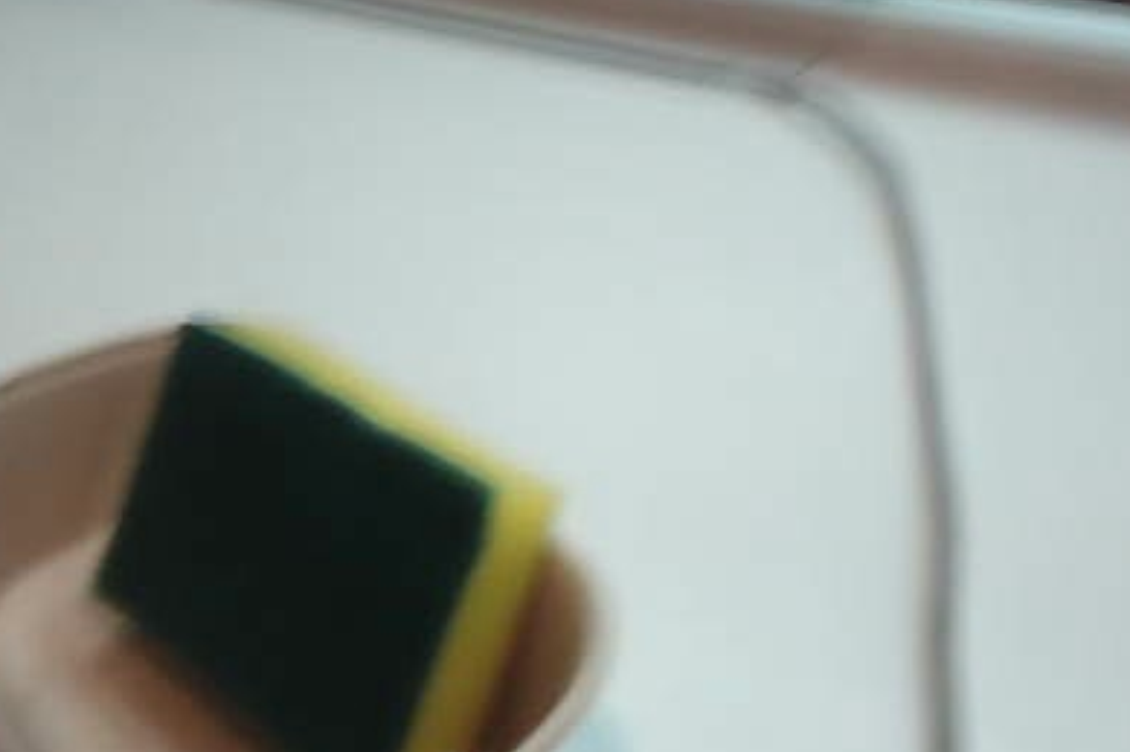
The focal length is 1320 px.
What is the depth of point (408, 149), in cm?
59.4
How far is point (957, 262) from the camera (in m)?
0.493
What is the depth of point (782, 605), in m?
0.338
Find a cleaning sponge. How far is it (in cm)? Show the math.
Position in the image: (323, 558)
Opposite edges: (227, 713), (404, 403)
Size in the image = sqrt((404 - 227)**2 + (713 - 403)**2) = 357 px
Real size ~ 7.7 cm
Distance = focal length * real size / size in the image = 1320 * 7.7 / 357 = 28.5 cm
